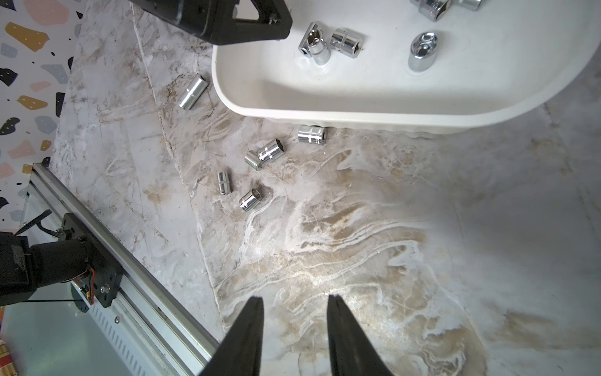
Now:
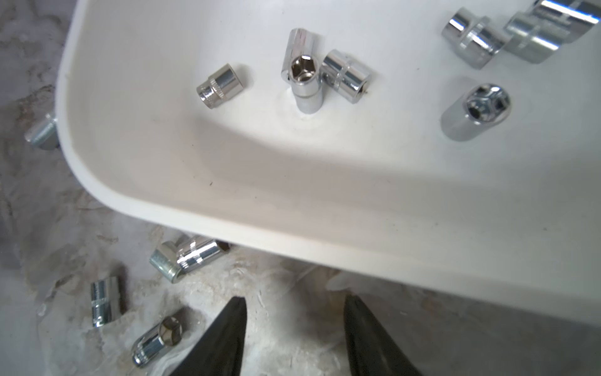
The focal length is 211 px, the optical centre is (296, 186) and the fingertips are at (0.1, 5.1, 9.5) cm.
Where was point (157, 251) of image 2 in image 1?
[247, 156]
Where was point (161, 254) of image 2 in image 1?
[250, 156]
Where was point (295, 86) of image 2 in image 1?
[311, 49]
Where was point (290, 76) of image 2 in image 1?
[307, 44]
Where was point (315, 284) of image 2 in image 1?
[330, 167]
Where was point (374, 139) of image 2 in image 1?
[366, 77]
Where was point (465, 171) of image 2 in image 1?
[421, 90]
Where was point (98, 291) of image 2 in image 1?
[220, 178]
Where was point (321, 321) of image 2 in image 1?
[333, 186]
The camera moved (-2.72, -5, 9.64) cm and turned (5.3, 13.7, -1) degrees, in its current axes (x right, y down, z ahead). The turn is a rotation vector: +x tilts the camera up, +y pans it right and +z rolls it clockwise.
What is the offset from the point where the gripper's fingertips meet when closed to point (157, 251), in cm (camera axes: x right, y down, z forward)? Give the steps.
Match in image 1: (247, 156)
Lens distortion: small, but non-square pixels can throw off triangulation
Depth by eye ≈ 12.6 cm
Right of the camera ≈ -8.3 cm
Down from the camera ≈ 3.6 cm
From the fingertips = (right, down, depth) − fingertips = (-8.3, 3.6, 12.6) − (0.1, 5.1, 9.5) = (-8.4, -1.5, 3.1) cm
Is that point where the fingertips would close? no
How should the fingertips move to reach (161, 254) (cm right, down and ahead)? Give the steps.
Match in image 1: (250, 156)
Lens distortion: small, but non-square pixels can throw off triangulation
Depth by eye ≈ 12.5 cm
Right of the camera ≈ -8.0 cm
Down from the camera ≈ 3.7 cm
From the fingertips = (right, down, depth) − fingertips = (-8.0, 3.7, 12.5) − (0.1, 5.1, 9.5) = (-8.1, -1.4, 3.0) cm
Is that point where the fingertips would close? no
